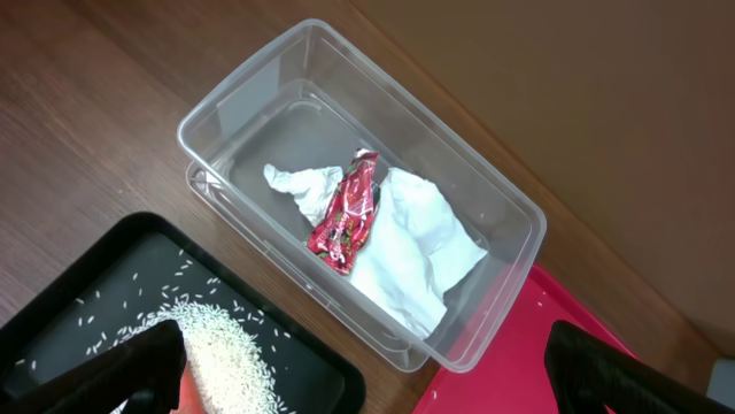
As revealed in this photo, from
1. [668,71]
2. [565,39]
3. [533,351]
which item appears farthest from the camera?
[533,351]

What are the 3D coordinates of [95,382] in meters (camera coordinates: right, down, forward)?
(-0.048, 0.031, 0.065)

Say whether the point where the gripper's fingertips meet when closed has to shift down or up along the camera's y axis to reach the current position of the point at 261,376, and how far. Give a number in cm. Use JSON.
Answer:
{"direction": "down", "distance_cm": 12.7}

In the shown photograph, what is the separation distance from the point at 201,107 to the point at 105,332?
8.54 inches

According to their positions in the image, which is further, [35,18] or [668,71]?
[35,18]

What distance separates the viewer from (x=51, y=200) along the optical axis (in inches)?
13.67

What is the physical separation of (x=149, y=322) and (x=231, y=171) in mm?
166

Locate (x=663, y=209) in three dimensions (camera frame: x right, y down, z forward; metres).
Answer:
(0.352, 0.002, 0.439)

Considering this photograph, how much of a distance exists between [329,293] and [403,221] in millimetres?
111

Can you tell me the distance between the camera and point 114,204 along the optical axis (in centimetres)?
36.2

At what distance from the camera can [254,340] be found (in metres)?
0.361

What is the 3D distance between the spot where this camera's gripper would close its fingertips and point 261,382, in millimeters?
306

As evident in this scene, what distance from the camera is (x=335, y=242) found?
0.373 m

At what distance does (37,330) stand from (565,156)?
58.4cm

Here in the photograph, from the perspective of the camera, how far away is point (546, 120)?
0.457m

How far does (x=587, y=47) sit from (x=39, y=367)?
578 mm

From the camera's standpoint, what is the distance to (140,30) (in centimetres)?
42.2

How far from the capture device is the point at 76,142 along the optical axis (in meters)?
0.369

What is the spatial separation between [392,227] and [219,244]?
0.177 metres

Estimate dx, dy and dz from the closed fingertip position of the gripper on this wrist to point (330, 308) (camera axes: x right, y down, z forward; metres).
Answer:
(-0.039, 0.071, 0.295)

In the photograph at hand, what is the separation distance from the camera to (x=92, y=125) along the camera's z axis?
37.7 centimetres

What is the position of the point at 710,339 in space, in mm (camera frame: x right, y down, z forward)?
(494, 190, 533)

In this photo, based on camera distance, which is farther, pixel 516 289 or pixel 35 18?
pixel 35 18

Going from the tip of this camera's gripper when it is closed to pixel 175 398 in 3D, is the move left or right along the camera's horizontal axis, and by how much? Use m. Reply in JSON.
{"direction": "left", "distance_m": 0.047}

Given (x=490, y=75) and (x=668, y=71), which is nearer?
(x=668, y=71)

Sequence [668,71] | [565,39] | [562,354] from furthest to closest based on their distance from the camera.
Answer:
[565,39], [668,71], [562,354]

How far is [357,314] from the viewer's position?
396 mm
